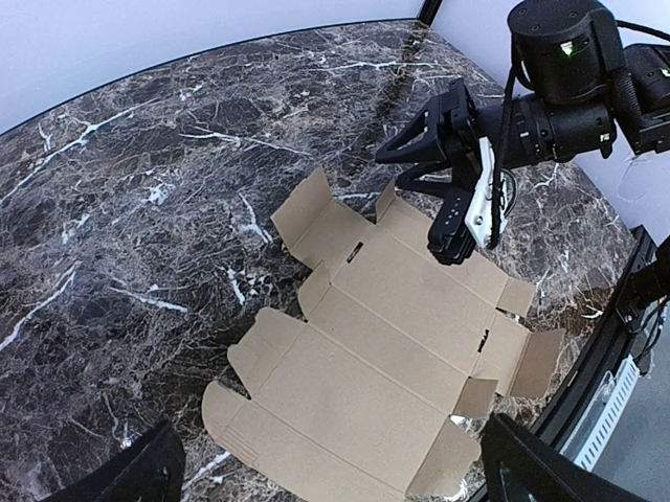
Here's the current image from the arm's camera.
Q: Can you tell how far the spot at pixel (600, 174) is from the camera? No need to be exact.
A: Approximately 61 centimetres.
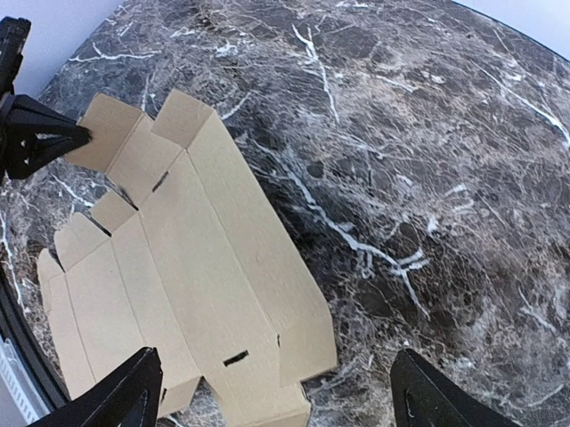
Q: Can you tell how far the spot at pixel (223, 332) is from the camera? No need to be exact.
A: Approximately 23 centimetres.
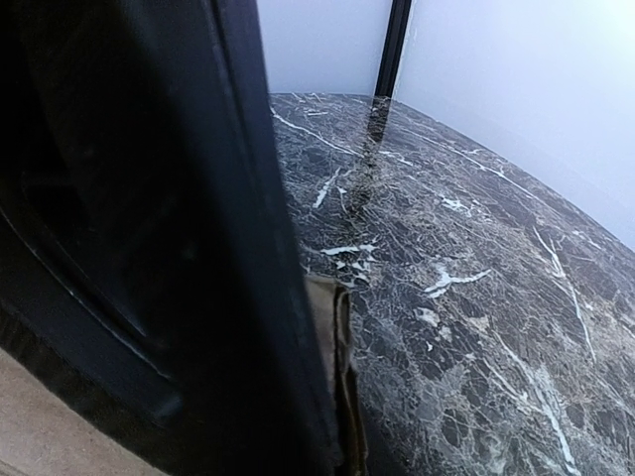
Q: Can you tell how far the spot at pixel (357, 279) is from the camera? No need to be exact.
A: Approximately 20 centimetres.
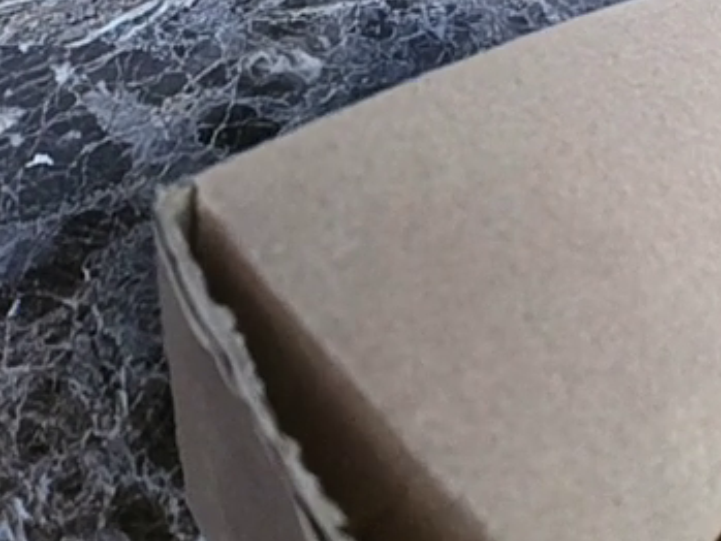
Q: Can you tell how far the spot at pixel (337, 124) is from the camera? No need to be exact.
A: Approximately 6 centimetres.
